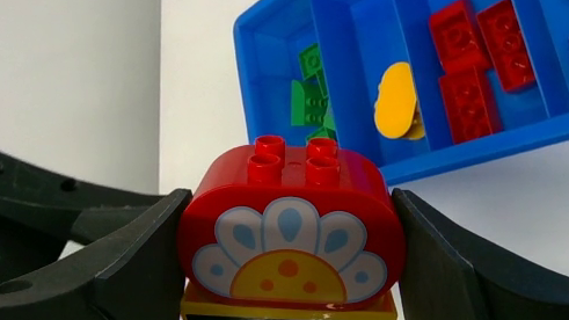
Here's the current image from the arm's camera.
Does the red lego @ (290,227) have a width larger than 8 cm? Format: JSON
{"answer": false}
